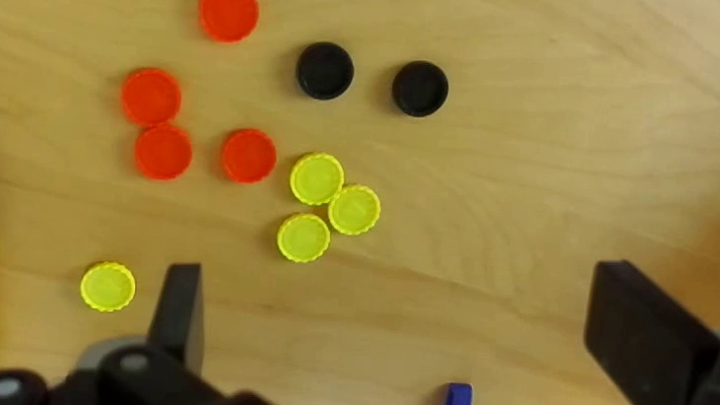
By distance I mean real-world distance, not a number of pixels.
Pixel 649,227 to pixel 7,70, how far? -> 0.404 m.
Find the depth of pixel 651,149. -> 0.471 m.
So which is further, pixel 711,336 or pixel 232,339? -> Pixel 232,339.
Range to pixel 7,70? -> 0.357 m.
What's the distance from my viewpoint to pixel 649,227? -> 0.498 m.
